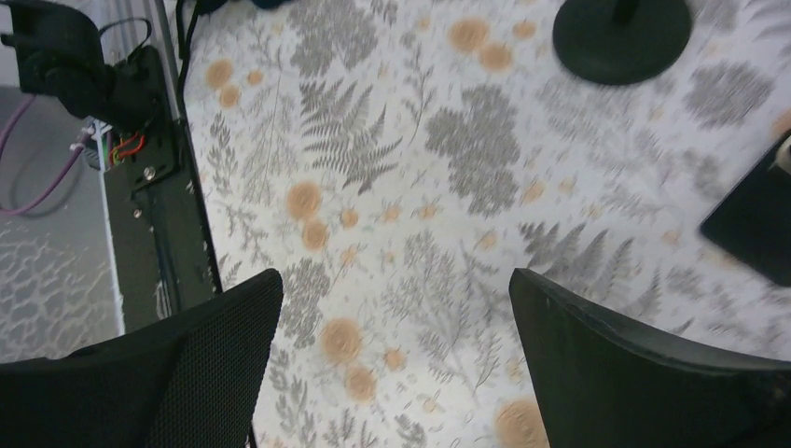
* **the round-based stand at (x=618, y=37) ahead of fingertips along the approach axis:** 11 in
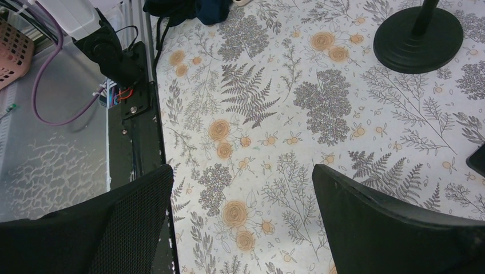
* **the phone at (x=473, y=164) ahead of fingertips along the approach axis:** 3 in
